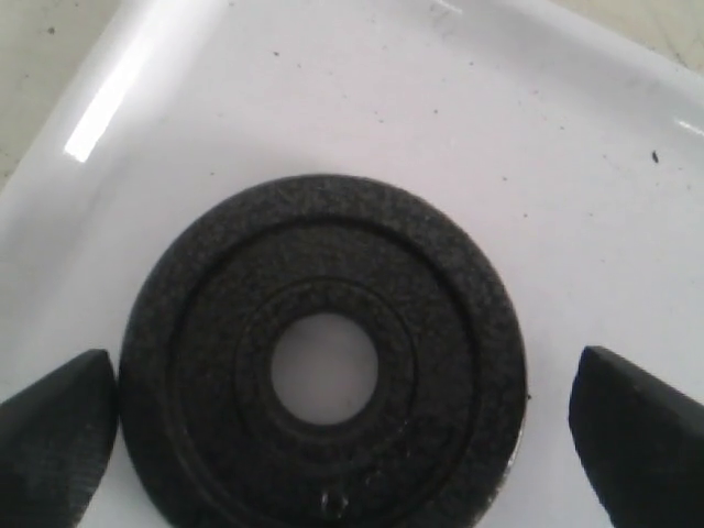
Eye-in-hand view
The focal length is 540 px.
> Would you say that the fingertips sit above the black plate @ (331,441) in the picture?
yes
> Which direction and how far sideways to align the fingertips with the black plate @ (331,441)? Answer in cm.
left: 0.3 centimetres
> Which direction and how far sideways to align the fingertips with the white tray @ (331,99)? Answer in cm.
left: 0.4 centimetres
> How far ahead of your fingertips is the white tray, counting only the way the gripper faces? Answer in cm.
5.1 centimetres
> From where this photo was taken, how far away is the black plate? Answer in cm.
11.4 centimetres
